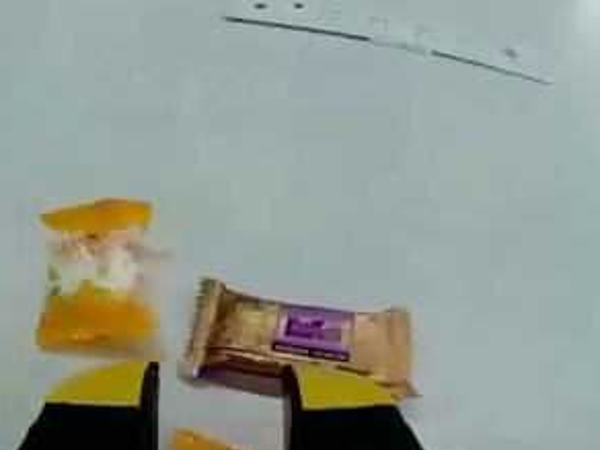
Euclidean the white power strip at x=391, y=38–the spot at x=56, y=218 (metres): 0.286
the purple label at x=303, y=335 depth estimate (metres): 0.151
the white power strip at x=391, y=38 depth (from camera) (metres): 0.327
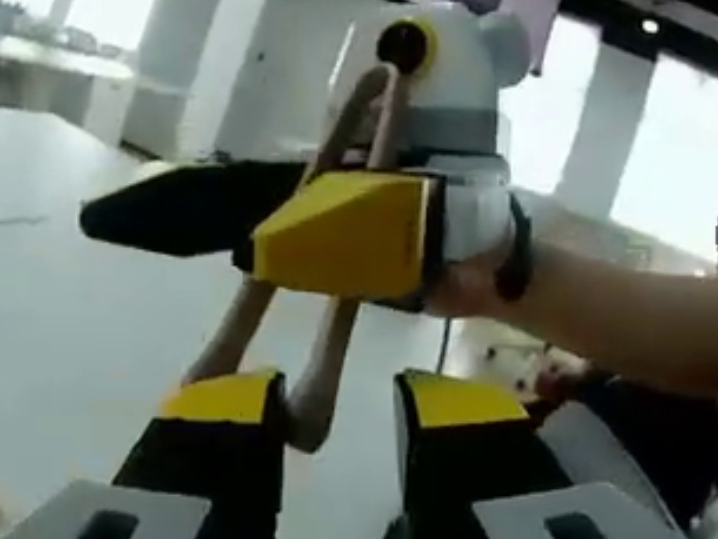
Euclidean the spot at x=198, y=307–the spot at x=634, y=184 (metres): 4.827
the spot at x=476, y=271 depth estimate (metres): 0.233
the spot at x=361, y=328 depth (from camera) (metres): 0.704
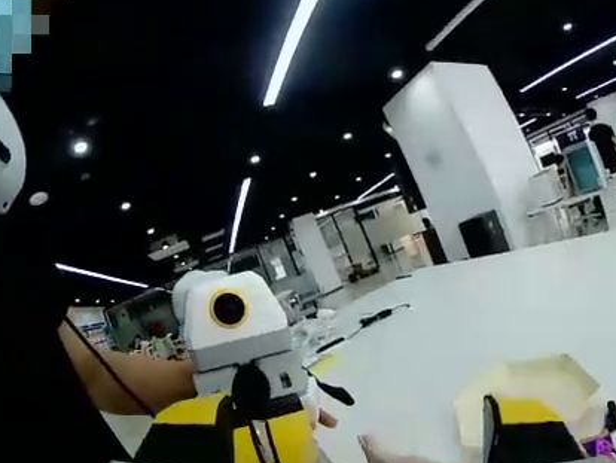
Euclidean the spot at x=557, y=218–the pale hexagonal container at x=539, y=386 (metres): 3.211
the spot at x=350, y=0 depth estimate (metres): 1.979
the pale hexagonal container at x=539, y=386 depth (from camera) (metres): 0.318
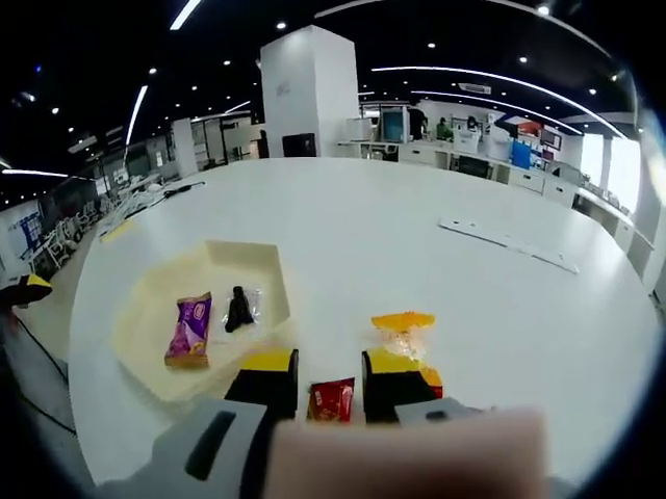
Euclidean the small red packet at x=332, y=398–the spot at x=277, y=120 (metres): 3.372
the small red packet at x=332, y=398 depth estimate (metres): 0.110
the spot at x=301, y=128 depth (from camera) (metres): 2.549
